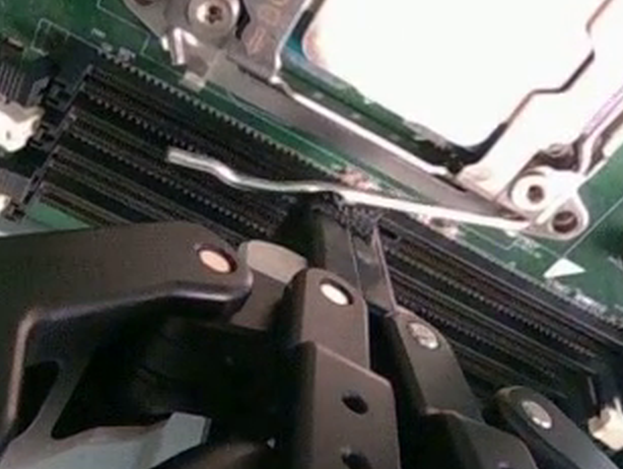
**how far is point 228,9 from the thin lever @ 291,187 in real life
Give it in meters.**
Approximately 0.039 meters.

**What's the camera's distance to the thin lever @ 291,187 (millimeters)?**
It's about 165 millimeters away.

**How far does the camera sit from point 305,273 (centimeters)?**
Around 12.0 centimeters.

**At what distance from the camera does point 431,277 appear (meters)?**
Maybe 0.178 meters.

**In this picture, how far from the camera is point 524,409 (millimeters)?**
Estimated at 119 millimeters.

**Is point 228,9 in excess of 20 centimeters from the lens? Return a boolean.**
false

